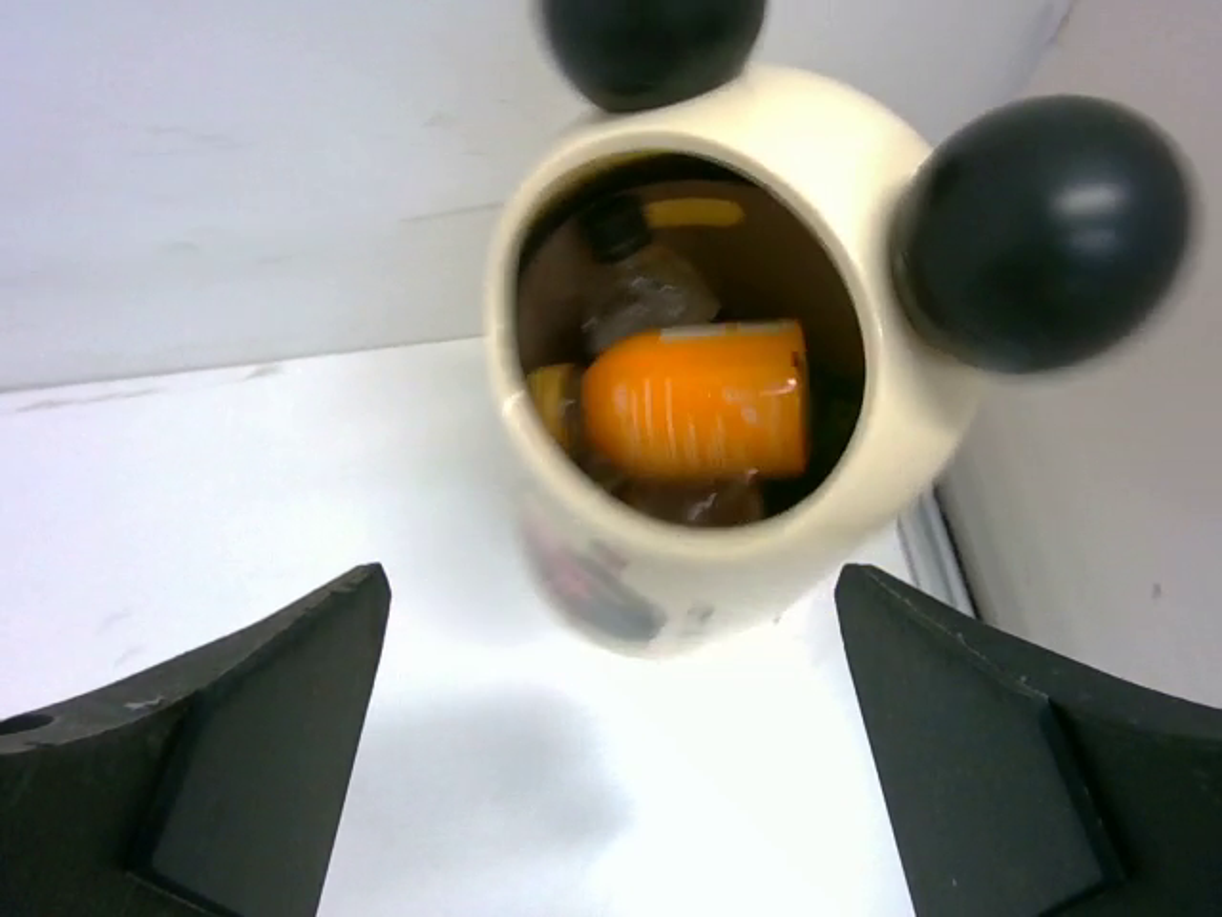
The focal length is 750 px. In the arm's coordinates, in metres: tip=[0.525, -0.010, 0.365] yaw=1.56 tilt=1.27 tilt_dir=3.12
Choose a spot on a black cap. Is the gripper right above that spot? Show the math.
Black cap: at (613, 224)
Spot straight below the gripper: (598, 738)
Error right in the image: about 0.004 m
Error up in the image: about 0.181 m
Image right, in the arm's axes = (cos(yaw), sin(yaw)) = (cos(1.56), sin(1.56)) = (0.011, 1.000)
Image up, in the arm's axes = (-sin(yaw), cos(yaw)) = (-1.000, 0.011)
Move = error right * image right + error up * image up = 0.004 * (0.011, 1.000) + 0.181 * (-1.000, 0.011) = (-0.181, 0.006) m
New position = tip + move = (0.525, -0.010) + (-0.181, 0.006) = (0.344, -0.004) m
Length of the move = sqrt((-0.181)^2 + 0.006^2) = 0.181 m
Lined up (within 0.02 m)? 0.181 >= 0.02, so no
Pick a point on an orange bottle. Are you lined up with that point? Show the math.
Orange bottle: at (697, 402)
Spot straight below the gripper: (598, 738)
Error right in the image: about 0.034 m
Error up in the image: about 0.092 m
Image right, in the arm's axes = (cos(yaw), sin(yaw)) = (cos(1.56), sin(1.56)) = (0.011, 1.000)
Image up, in the arm's axes = (-sin(yaw), cos(yaw)) = (-1.000, 0.011)
Move = error right * image right + error up * image up = 0.034 * (0.011, 1.000) + 0.092 * (-1.000, 0.011) = (-0.092, 0.035) m
New position = tip + move = (0.525, -0.010) + (-0.092, 0.035) = (0.433, 0.025) m
Length of the move = sqrt((-0.092)^2 + 0.035^2) = 0.098 m
Lined up (within 0.02 m)? 0.098 >= 0.02, so no
